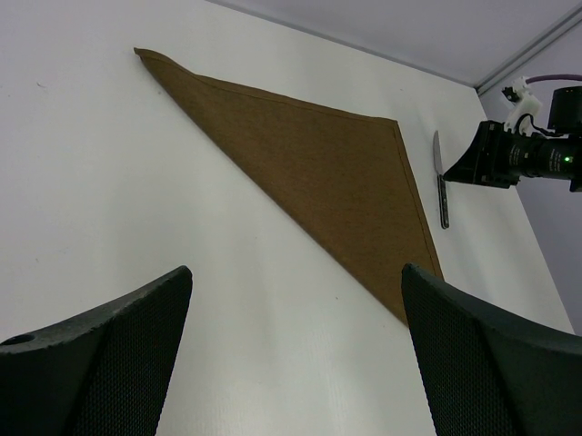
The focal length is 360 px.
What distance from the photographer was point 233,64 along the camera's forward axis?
1.756 ft

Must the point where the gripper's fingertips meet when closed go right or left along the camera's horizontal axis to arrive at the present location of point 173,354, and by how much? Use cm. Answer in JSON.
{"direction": "left", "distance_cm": 4.2}

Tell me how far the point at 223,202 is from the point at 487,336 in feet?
1.291

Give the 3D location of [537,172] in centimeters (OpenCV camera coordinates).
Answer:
(34.6, -6.8, 50.6)

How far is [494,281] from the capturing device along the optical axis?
2.114ft

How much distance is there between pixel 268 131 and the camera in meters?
0.519

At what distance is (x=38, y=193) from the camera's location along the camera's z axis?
0.353 meters

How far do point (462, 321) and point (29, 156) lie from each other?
0.424 meters

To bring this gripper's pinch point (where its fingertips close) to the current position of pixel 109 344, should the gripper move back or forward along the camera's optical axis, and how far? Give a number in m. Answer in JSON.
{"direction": "back", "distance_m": 0.066}

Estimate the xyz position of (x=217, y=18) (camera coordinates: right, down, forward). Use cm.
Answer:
(-12.3, -31.8, 55.8)

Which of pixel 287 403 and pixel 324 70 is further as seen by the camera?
pixel 324 70

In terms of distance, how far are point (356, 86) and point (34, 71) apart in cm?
48.9

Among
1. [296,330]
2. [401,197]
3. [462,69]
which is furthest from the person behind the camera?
[462,69]

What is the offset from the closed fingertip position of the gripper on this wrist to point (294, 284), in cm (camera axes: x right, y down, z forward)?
(-0.1, 6.4, 30.3)

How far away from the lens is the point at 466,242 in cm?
64.6

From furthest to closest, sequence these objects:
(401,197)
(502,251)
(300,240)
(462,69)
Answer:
(462,69), (502,251), (401,197), (300,240)

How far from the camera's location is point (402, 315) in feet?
1.685

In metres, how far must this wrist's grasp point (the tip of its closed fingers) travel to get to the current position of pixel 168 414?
0.280

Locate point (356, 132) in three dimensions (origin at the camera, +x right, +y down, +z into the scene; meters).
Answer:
(0.104, -0.149, 0.608)

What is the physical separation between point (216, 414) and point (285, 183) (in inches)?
11.48

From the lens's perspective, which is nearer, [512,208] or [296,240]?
[296,240]

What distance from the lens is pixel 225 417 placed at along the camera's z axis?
36.1 cm

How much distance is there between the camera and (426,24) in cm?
72.3

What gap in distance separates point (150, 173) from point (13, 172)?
12.9cm

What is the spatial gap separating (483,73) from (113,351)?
105.3 centimetres

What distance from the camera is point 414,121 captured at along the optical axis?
2.302 feet

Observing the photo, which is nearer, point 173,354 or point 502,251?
point 173,354
